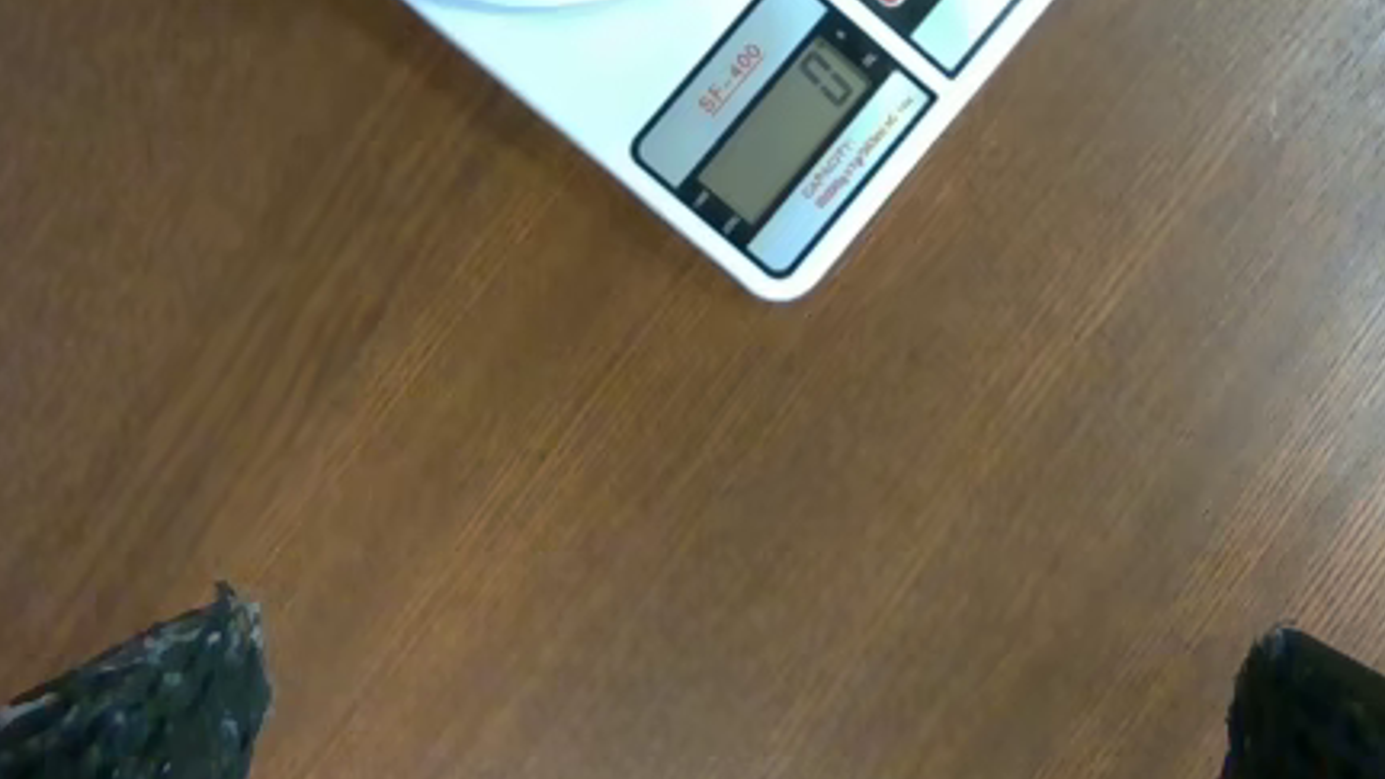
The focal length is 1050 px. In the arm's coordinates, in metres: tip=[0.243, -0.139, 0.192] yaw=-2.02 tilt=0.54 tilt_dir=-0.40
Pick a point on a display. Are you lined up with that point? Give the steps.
Display: pixel (815, 94)
Going straight down, the gripper lands at: (783, 484)
Error right in the picture ~ 0.009 m
Error up in the picture ~ 0.108 m
Picture right, in the arm's axes = (cos(yaw), sin(yaw)) = (cos(-2.02), sin(-2.02)) = (-0.434, -0.901)
Picture up, in the arm's axes = (-sin(yaw), cos(yaw)) = (0.901, -0.434)
Move = error right * picture right + error up * picture up = 0.009 * (-0.434, -0.901) + 0.108 * (0.901, -0.434) = (0.093, -0.055) m
New position = tip + move = (0.243, -0.139) + (0.093, -0.055) = (0.336, -0.194) m
Length of the move = sqrt(0.093**2 + (-0.055)**2) = 0.108 m
Lined up (within 0.02 m)? 0.108 >= 0.02, so no
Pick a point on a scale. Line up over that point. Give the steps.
Scale: pixel (751, 17)
Going straight down, the gripper lands at: (783, 484)
Error right in the picture ~ -0.008 m
Error up in the picture ~ 0.127 m
Picture right, in the arm's axes = (cos(yaw), sin(yaw)) = (cos(-2.02), sin(-2.02)) = (-0.434, -0.901)
Picture up, in the arm's axes = (-sin(yaw), cos(yaw)) = (0.901, -0.434)
Move = error right * picture right + error up * picture up = -0.008 * (-0.434, -0.901) + 0.127 * (0.901, -0.434) = (0.118, -0.048) m
New position = tip + move = (0.243, -0.139) + (0.118, -0.048) = (0.361, -0.187) m
Length of the move = sqrt(0.118**2 + (-0.048)**2) = 0.127 m
Lined up already (within 0.02 m)? 0.127 >= 0.02, so no
